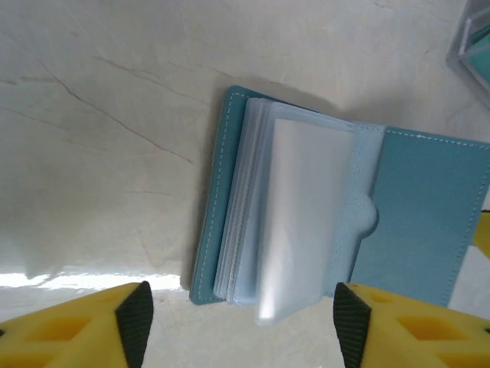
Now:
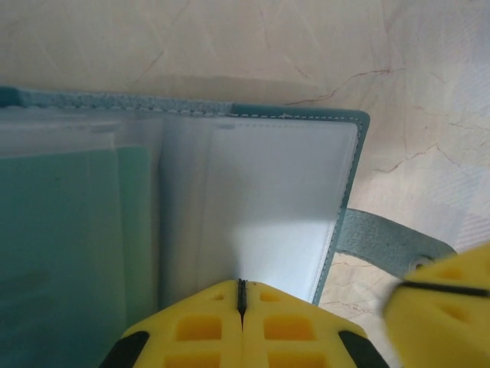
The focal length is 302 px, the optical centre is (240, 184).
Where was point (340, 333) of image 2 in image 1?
on the gripper
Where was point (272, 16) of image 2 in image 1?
[400, 109]
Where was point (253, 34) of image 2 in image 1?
[393, 115]
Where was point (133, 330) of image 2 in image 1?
on the gripper
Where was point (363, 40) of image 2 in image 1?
[434, 126]
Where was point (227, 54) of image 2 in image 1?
[384, 121]
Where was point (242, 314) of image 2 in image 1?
on the gripper
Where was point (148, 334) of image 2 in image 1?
on the gripper
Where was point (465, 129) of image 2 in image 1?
out of view
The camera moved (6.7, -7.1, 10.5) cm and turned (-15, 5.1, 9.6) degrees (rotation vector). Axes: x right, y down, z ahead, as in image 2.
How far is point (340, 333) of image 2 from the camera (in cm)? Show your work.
Same point in image 1: it moves with the camera, so can't triangulate
Estimated depth ≈ 6.1 cm
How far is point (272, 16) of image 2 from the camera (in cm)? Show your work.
Same point in image 1: (400, 109)
Lens distortion: small
Without the rotation = (400, 109) rotated by (15, -5.1, -9.6) degrees = (361, -4)
Shift in x = 361 − 272 = 89 px
Pixels from centre = 361 − 240 = 121 px
Depth = (focal length × move right − pixels from centre × move ahead) ÷ shift = (302 × 6.7 − 121 × 10.5) ÷ 89 = (2023.4 − 1270.5) ÷ 89 = 752.9 ÷ 89 = 8.5 cm
